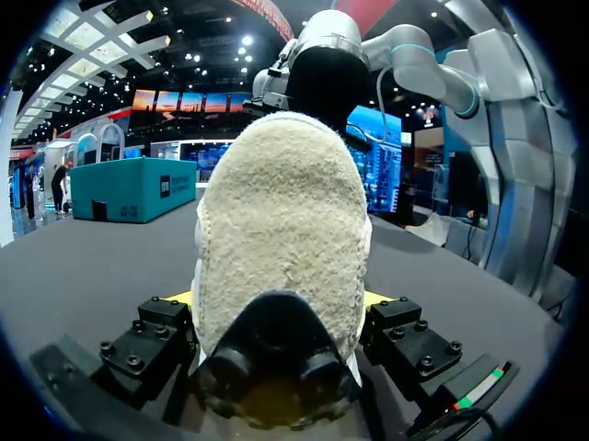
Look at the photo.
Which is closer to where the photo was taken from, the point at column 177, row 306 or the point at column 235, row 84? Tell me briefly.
the point at column 177, row 306
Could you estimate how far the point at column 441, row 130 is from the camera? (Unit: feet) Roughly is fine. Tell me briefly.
Estimated at 11 ft.
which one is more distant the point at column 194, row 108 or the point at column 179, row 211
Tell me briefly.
The point at column 194, row 108, I'd say.
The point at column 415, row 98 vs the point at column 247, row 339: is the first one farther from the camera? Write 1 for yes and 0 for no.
1
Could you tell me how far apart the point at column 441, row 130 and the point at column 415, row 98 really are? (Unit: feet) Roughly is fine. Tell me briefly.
4 ft
